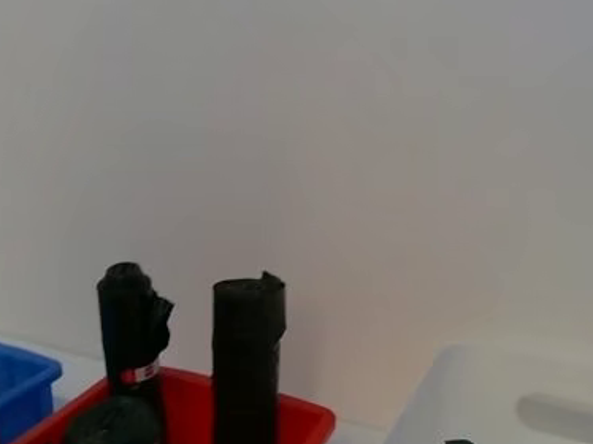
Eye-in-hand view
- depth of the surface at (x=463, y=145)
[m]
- Approximately 0.453 m
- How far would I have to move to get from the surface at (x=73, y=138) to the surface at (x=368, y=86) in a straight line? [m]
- Approximately 0.280 m
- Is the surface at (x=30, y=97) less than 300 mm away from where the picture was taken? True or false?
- False
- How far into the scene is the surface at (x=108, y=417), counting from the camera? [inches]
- Approximately 9.9 in
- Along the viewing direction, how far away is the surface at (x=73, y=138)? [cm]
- Approximately 57.8 cm
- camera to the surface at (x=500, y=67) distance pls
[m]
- Approximately 0.432 m
